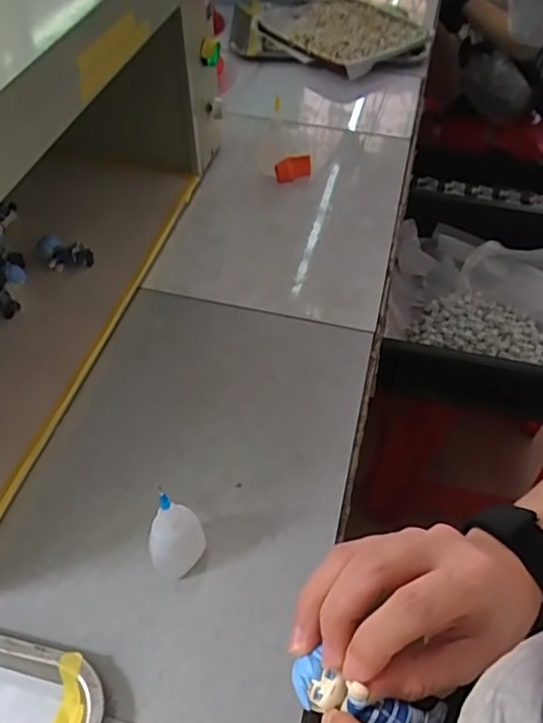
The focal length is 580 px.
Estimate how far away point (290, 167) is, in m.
0.781
